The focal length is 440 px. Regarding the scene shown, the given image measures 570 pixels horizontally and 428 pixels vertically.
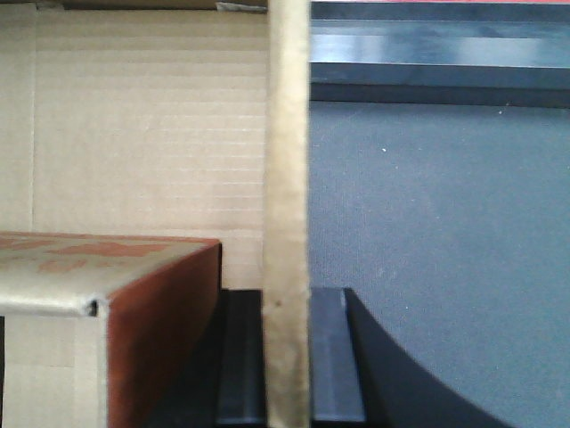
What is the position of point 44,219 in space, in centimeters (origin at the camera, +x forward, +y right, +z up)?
(26.1, -14.4, -1.2)

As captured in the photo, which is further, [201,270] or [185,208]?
[185,208]

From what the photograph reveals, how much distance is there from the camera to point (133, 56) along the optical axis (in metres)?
0.264

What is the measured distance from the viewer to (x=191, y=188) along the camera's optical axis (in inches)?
10.19

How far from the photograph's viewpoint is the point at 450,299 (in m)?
0.492

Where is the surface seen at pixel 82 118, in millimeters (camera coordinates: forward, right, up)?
(264, -123, 49)

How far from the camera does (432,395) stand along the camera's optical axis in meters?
0.069

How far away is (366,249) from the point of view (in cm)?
53.2

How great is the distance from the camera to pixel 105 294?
10.9 cm

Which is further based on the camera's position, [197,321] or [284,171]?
[197,321]

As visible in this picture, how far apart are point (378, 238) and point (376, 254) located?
0.022 metres

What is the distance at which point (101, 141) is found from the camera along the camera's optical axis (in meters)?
0.263

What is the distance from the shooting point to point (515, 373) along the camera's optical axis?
0.447 meters

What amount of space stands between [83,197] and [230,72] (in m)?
0.115

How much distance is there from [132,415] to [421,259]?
0.447 m

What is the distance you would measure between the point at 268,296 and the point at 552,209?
580mm

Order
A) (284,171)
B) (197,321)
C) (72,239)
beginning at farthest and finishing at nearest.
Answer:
(72,239) > (197,321) > (284,171)

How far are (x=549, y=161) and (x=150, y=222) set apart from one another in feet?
1.812

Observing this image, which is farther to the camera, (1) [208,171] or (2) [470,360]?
(2) [470,360]

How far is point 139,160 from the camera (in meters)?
0.262

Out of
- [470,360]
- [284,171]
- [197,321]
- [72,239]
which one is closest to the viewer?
[284,171]

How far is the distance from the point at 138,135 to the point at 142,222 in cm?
5.2

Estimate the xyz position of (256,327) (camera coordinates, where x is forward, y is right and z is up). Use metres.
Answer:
(0.090, -0.006, -0.026)
